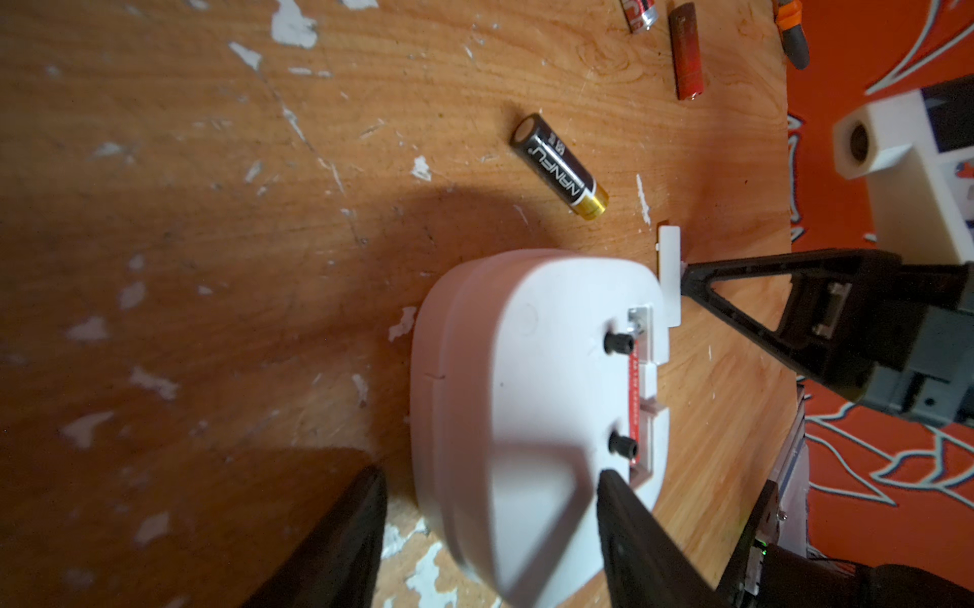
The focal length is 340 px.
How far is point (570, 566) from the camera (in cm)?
9.2
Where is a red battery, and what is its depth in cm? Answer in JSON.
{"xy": [688, 68], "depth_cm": 20.9}
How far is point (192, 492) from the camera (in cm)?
7.2
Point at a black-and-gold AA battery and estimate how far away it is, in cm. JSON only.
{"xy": [539, 146], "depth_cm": 12.2}
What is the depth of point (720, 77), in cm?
26.8
